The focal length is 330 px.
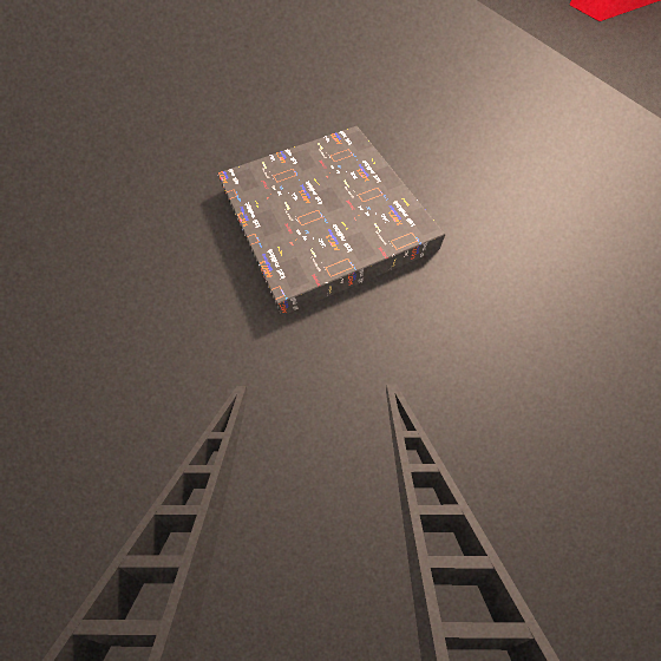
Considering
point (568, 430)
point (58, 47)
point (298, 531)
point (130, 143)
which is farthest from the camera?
point (58, 47)

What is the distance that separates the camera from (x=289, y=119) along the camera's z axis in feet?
1.382

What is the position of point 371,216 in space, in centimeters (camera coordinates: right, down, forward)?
(3.9, -10.9, 31.5)

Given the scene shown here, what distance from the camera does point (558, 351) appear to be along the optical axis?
0.897 ft

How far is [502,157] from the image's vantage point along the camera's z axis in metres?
0.375

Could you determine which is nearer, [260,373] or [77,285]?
[260,373]

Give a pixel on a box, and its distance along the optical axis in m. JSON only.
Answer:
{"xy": [327, 217], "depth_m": 0.316}

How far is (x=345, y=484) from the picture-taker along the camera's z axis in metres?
0.237

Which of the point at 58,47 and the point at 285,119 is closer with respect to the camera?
the point at 285,119

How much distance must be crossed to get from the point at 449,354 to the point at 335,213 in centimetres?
16.9

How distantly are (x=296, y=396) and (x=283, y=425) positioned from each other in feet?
0.082

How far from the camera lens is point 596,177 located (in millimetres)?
356

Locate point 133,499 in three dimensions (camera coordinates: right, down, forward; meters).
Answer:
(-0.142, 0.123, 0.238)

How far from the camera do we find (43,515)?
0.236 metres

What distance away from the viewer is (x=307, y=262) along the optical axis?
29.4 centimetres

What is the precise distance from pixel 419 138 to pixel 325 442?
1.195 ft

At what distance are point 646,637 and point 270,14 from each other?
0.835m

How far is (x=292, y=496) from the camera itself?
0.235 metres
